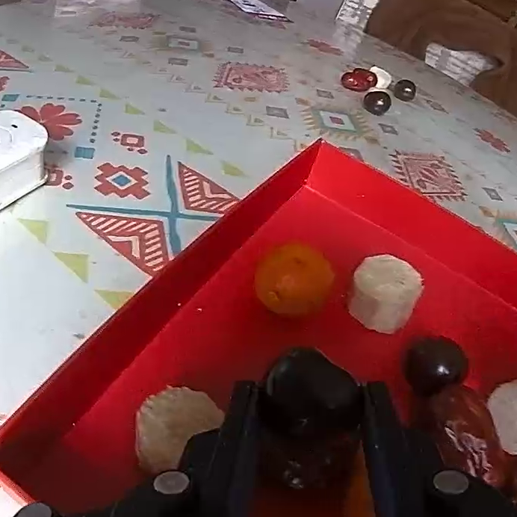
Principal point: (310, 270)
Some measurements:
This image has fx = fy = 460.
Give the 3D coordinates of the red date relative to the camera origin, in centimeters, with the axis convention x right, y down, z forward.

(5.7, 5.9, 15.6)

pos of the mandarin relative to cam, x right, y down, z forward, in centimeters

(-0.8, 0.2, 18.5)

